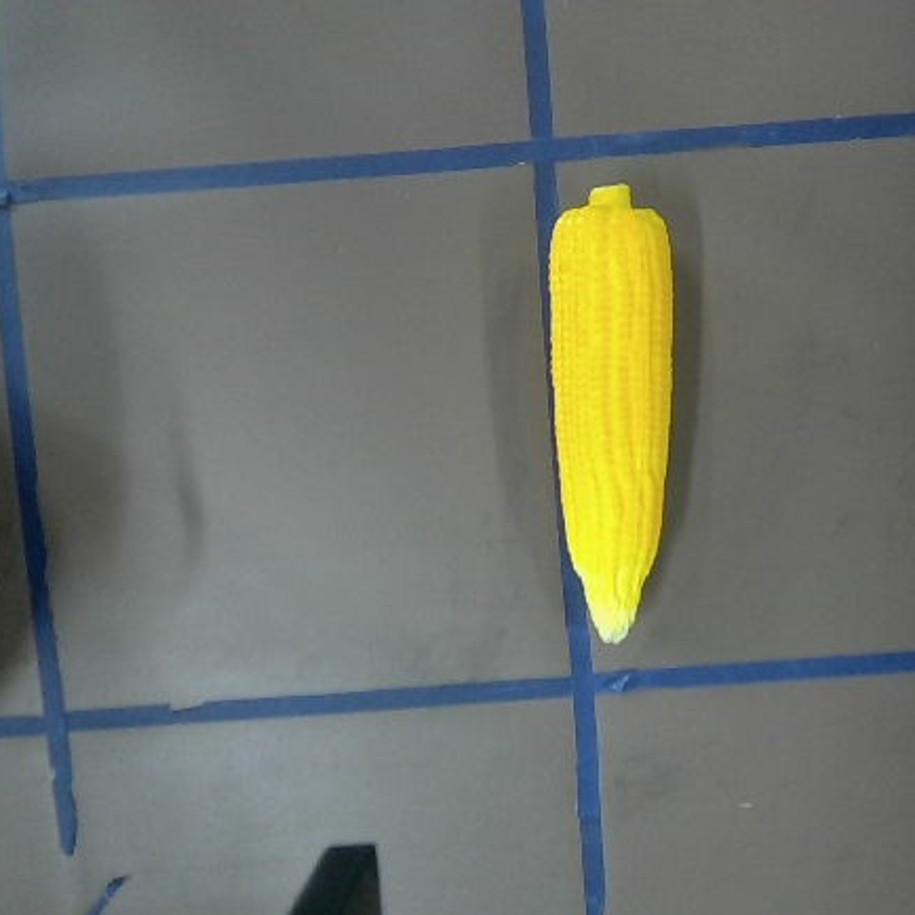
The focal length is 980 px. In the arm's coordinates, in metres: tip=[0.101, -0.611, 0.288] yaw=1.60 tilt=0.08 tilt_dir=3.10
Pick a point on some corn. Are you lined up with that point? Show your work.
Corn: pixel (610, 283)
Going straight down, the gripper lands at: (630, 627)
Error right in the image ≈ -0.005 m
Error up in the image ≈ 0.140 m
Image right, in the arm's axes = (cos(yaw), sin(yaw)) = (cos(1.60), sin(1.60)) = (-0.029, 1.000)
Image up, in the arm's axes = (-sin(yaw), cos(yaw)) = (-1.000, -0.029)
Move = error right × image right + error up × image up = -0.005 × (-0.029, 1.000) + 0.140 × (-1.000, -0.029) = (-0.140, -0.009) m
New position = tip + move = (0.101, -0.611) + (-0.140, -0.009) = (-0.039, -0.620) m
Length of the move = √((-0.140)² + (-0.009)²) = 0.140 m
Lined up (within 0.02 m)? 0.140 ≥ 0.02, so no
